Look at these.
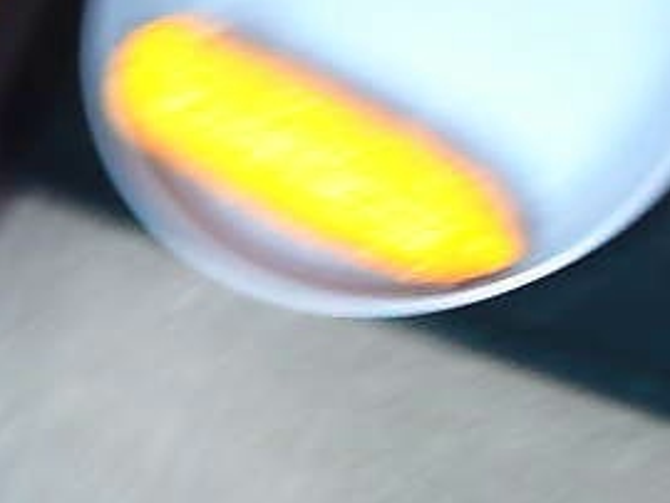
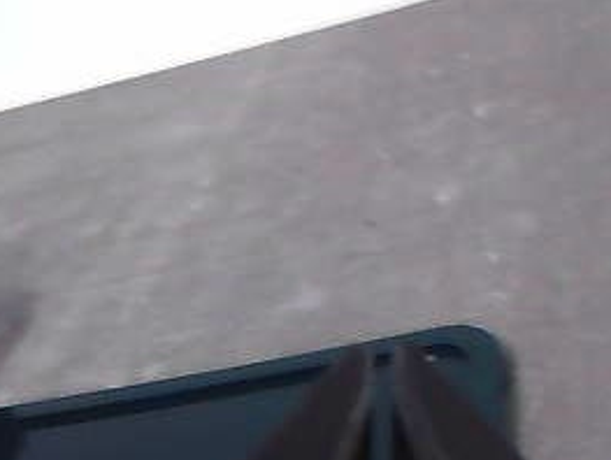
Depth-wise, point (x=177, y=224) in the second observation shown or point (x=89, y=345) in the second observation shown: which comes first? point (x=89, y=345) in the second observation shown
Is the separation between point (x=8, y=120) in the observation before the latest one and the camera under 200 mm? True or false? false
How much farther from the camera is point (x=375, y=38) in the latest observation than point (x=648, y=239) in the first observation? 364 mm
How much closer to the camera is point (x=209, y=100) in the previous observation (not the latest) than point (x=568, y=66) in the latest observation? 236 mm
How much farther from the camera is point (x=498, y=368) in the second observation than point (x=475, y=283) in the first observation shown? 52 mm
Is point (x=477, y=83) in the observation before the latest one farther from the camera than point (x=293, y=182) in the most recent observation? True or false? false
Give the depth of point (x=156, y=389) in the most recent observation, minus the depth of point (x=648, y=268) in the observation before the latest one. 101 mm
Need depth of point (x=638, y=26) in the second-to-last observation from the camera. roughly 363 mm
